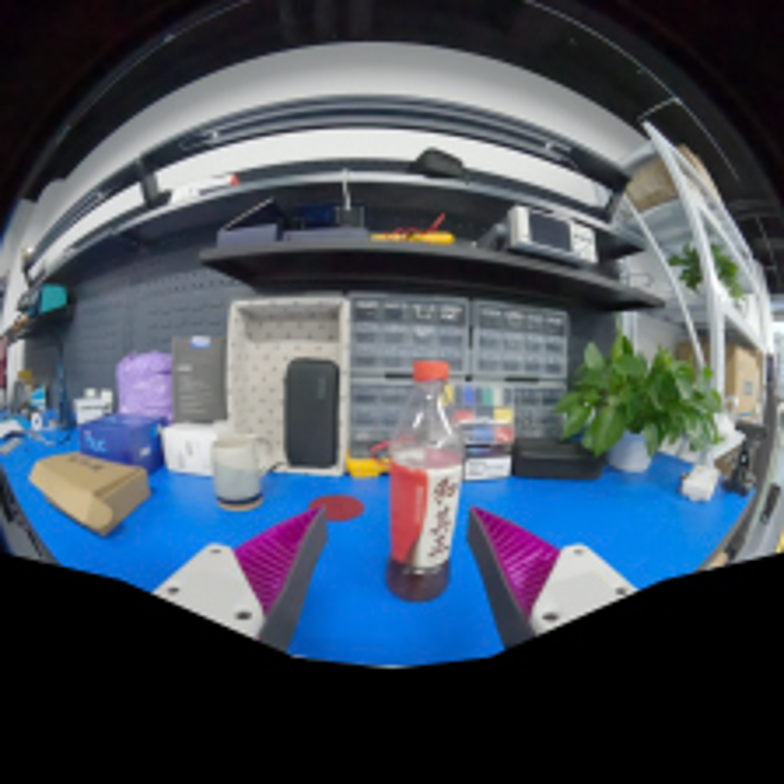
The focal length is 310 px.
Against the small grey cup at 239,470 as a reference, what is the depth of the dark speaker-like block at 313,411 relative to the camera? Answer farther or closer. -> farther
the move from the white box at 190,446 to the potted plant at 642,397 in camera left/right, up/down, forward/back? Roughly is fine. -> right 93 centimetres, up 10 centimetres, back 1 centimetre
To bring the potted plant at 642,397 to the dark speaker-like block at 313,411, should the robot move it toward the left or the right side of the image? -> left
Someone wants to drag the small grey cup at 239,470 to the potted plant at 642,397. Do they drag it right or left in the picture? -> right
